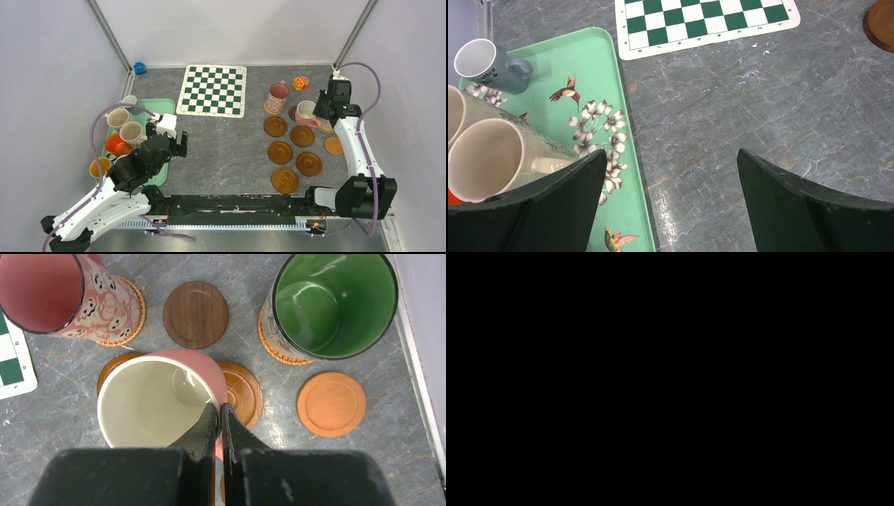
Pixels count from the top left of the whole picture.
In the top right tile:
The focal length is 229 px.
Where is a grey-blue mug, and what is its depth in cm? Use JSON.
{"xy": [489, 66], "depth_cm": 33.9}
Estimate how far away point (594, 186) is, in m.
0.12
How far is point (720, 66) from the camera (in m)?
0.40
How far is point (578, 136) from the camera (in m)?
0.39
